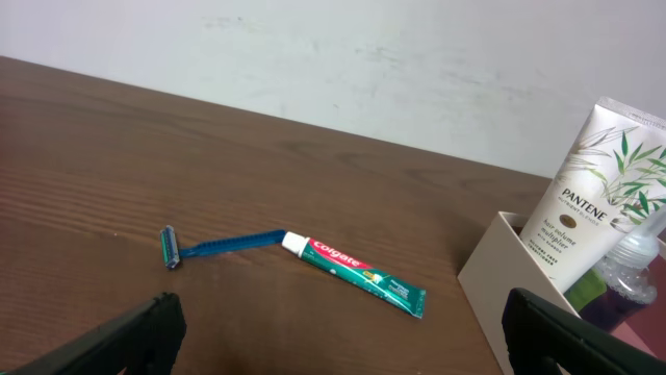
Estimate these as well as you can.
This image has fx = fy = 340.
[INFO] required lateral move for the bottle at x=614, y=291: Right.
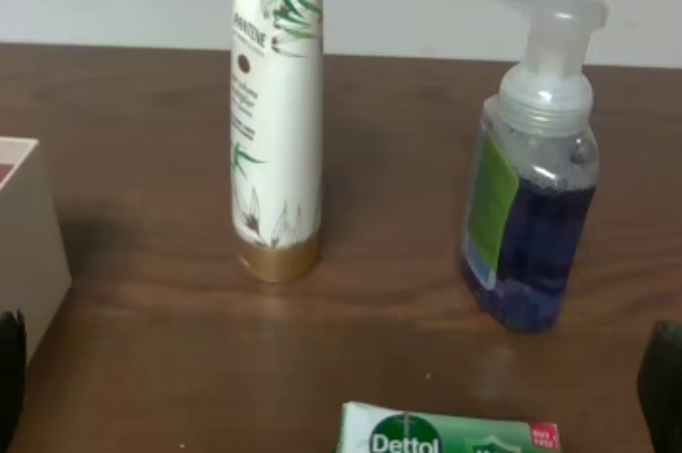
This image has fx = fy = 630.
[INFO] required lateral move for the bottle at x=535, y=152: Right.
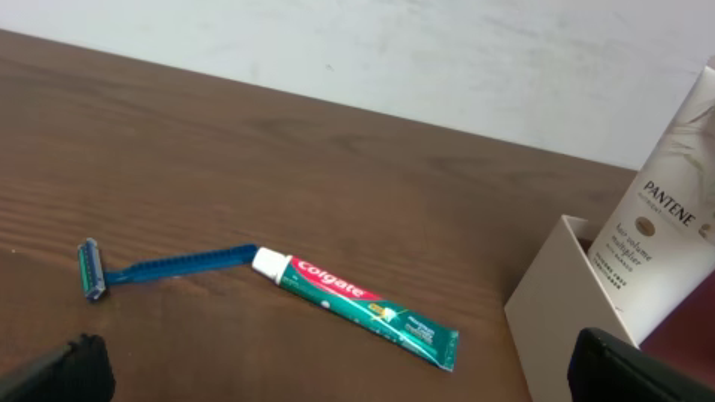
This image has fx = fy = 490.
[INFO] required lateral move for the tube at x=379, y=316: Right.
